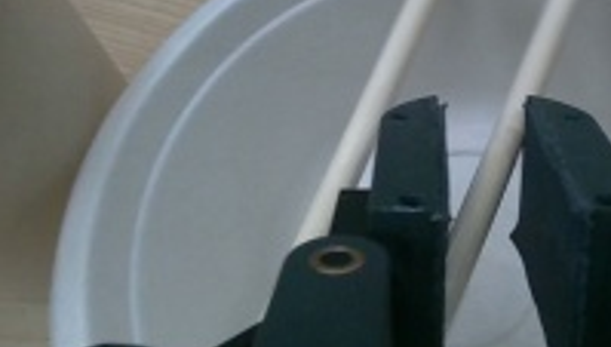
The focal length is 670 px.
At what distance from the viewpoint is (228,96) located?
14.8 cm

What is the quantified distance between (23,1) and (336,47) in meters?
0.06

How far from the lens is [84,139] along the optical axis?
0.457 feet

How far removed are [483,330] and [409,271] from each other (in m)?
0.08

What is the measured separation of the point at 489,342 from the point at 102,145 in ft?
0.29

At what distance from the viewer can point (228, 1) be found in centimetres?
14.3

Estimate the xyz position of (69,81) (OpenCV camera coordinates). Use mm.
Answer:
(-42, -17, 131)

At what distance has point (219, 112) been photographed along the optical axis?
14.8cm

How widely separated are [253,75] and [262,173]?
2.2 cm

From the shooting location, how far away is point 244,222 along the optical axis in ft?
0.49

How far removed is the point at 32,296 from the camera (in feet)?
0.58

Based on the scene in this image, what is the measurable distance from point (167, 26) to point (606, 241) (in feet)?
0.55

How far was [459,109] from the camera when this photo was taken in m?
0.17

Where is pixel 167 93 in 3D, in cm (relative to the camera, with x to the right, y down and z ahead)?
(-2.7, -1.6, 14.1)

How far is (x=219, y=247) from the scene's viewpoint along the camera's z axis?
5.68 inches

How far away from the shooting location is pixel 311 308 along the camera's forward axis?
0.06 m

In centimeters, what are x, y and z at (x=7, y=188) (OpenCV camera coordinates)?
(-5.1, 0.2, 12.8)
